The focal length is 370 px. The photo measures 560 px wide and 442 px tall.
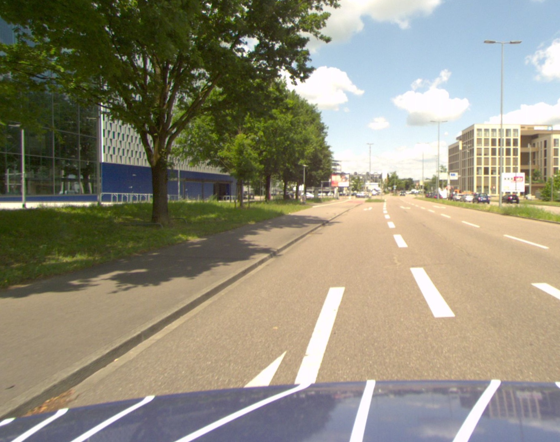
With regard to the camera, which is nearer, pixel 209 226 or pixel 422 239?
pixel 422 239

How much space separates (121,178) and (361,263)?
124 ft

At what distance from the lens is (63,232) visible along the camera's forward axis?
1213cm

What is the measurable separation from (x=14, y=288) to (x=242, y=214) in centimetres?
1450

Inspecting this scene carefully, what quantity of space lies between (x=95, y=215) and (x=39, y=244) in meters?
6.04

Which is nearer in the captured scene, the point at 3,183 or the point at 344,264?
the point at 344,264

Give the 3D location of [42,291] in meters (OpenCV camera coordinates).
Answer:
(-3.64, 1.10, 7.20)

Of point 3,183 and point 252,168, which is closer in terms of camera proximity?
point 252,168

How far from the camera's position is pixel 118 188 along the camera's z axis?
41.5 meters

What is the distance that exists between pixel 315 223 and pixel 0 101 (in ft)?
42.2

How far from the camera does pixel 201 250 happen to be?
1120 centimetres

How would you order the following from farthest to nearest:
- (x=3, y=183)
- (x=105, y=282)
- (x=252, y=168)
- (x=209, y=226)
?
(x=3, y=183) → (x=252, y=168) → (x=209, y=226) → (x=105, y=282)

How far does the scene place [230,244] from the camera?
1223 cm

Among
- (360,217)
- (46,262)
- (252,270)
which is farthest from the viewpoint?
(360,217)

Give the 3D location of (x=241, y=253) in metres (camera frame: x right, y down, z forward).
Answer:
(-0.89, 0.86, 10.60)

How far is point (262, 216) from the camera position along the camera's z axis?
20681 mm

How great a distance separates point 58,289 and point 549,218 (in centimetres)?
1740

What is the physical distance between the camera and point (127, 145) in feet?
139

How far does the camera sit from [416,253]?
31.3 feet

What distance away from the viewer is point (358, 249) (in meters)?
11.0

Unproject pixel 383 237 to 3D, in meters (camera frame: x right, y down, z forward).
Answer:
(3.90, 0.64, 13.27)

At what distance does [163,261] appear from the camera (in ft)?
31.3

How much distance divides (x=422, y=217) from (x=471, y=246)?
12077 mm
